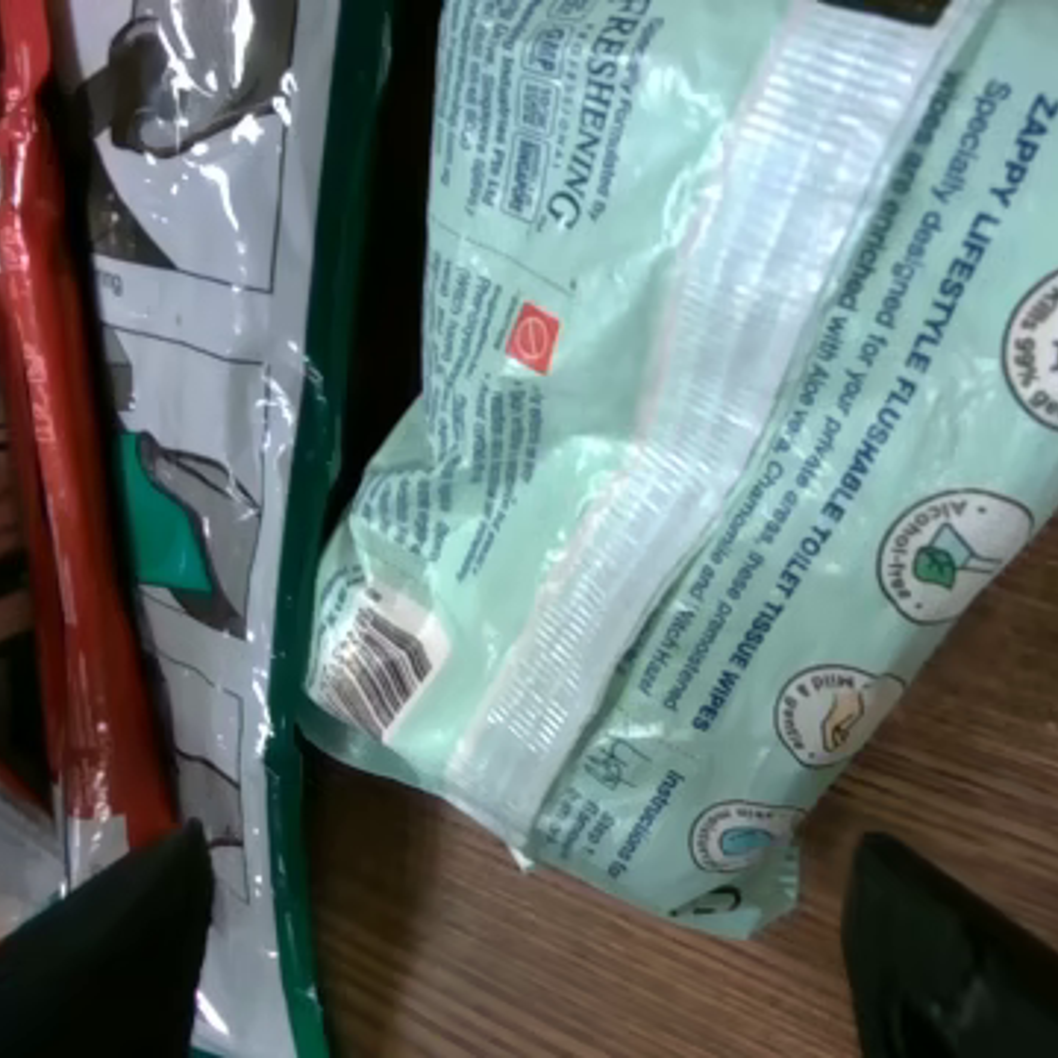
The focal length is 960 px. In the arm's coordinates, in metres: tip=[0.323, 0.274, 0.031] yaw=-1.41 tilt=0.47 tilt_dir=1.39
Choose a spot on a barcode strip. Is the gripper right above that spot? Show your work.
Barcode strip: at (380, 665)
Where the gripper would land: (567, 820)
Offset right in the image ≈ -0.028 m
Offset up in the image ≈ 0.012 m
Image right, in the arm's axes = (cos(yaw), sin(yaw)) = (cos(-1.41), sin(-1.41)) = (0.160, -0.987)
Image up, in the arm's axes = (-sin(yaw), cos(yaw)) = (0.987, 0.160)
Move = offset right × image right + offset up × image up = -0.028 × (0.160, -0.987) + 0.012 × (0.987, 0.160) = (0.007, 0.030) m
Target = tip + move = (0.323, 0.274) + (0.007, 0.030) = (0.330, 0.304) m
Distance to move = √(0.007² + 0.030²) = 0.031 m
Lined up (within 0.02 m)? 0.031 ≥ 0.02, so no
